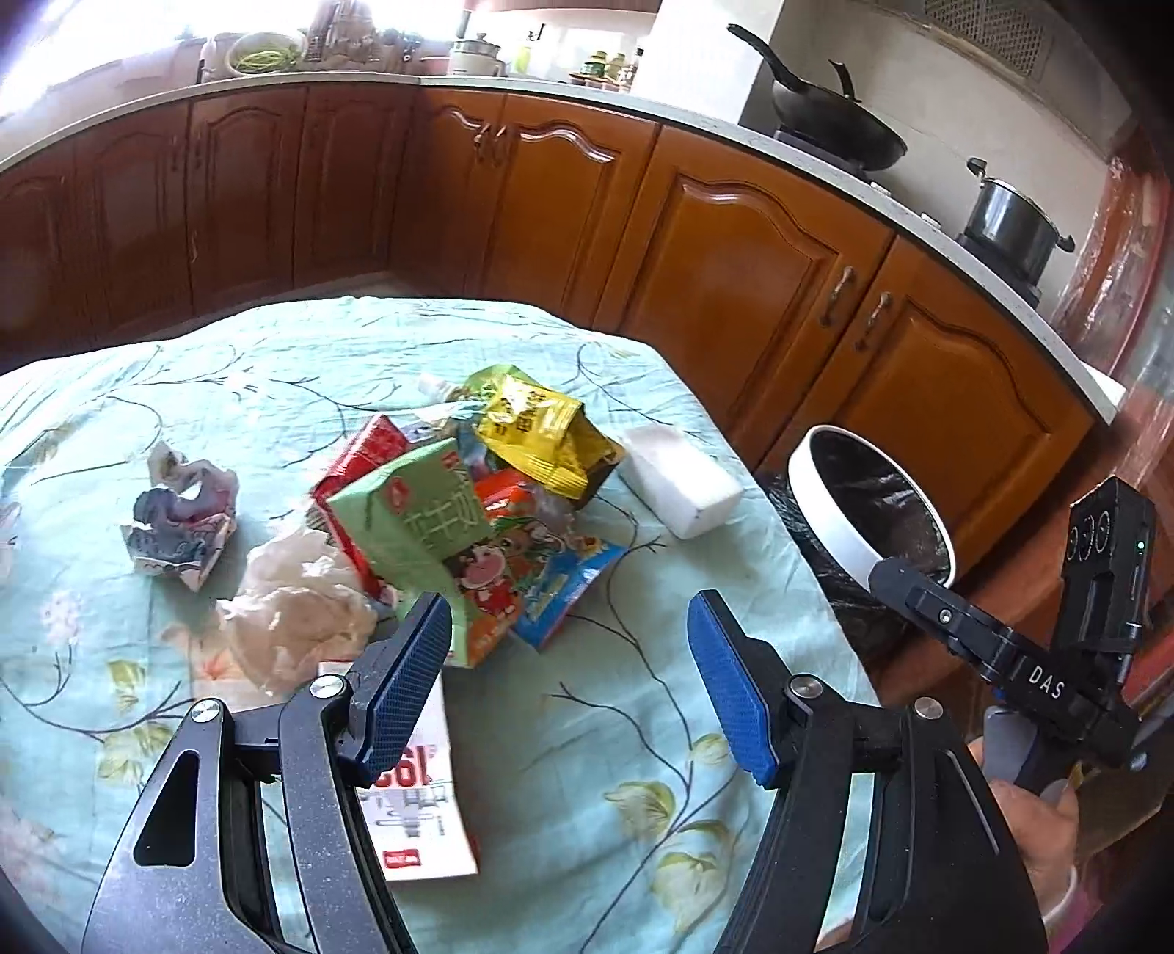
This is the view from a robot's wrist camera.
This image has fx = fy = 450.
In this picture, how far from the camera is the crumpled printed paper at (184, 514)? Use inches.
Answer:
6.0
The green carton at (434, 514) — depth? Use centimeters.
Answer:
16.1
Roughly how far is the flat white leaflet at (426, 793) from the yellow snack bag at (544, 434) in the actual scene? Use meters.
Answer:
0.164
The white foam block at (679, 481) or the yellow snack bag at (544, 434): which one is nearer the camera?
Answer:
yellow snack bag
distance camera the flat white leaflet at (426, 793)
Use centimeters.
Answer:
12.2
